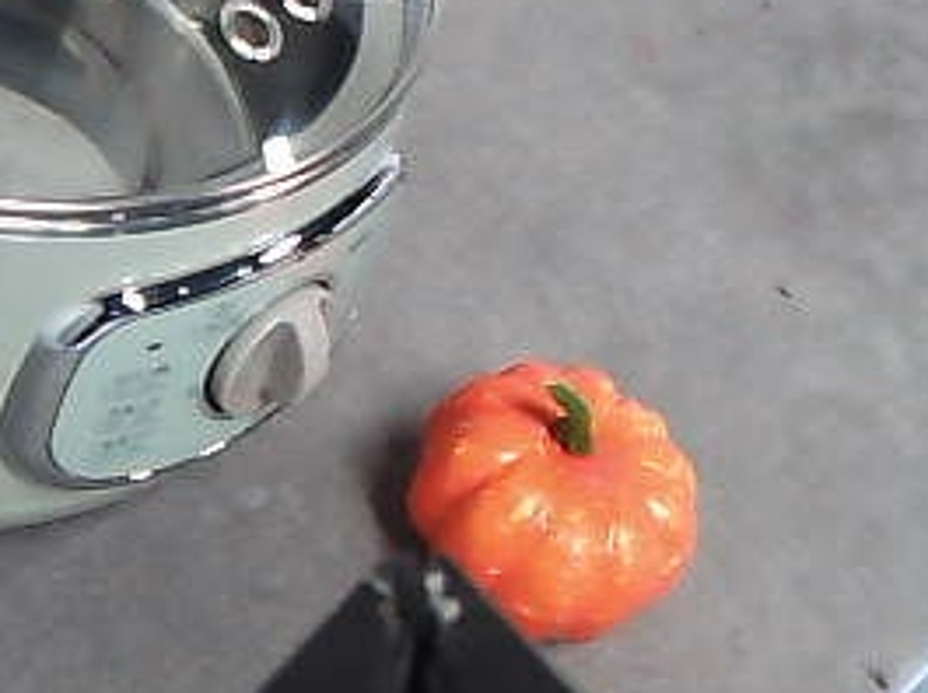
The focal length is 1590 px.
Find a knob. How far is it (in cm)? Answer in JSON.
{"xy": [267, 365], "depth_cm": 38.6}
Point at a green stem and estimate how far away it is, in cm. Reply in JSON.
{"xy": [572, 428], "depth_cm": 44.5}
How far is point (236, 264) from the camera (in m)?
0.356
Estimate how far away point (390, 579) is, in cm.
12.5
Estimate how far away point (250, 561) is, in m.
0.445
